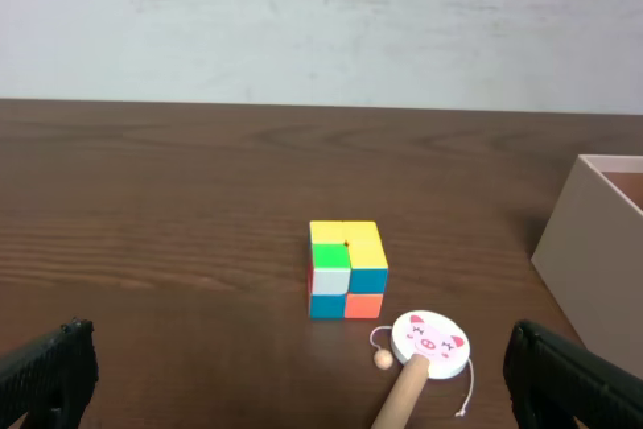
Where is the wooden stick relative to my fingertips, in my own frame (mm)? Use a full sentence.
To bring the fingertips to the wooden stick, the gripper must move 59 mm to the right, 142 mm down and 94 mm forward.
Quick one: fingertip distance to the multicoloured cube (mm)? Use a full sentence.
The multicoloured cube lies roughly 187 mm from the fingertips.
